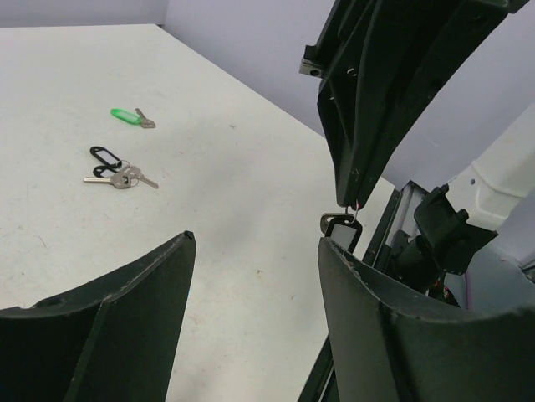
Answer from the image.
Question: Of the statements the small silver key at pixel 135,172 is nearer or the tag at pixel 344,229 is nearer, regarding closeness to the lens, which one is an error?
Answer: the small silver key is nearer

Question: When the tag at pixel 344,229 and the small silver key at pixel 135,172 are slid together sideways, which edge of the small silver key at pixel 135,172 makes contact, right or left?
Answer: right

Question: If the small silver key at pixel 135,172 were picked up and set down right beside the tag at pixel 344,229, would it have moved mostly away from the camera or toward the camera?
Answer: toward the camera

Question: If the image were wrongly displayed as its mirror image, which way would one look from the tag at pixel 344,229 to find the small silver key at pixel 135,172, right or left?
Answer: right

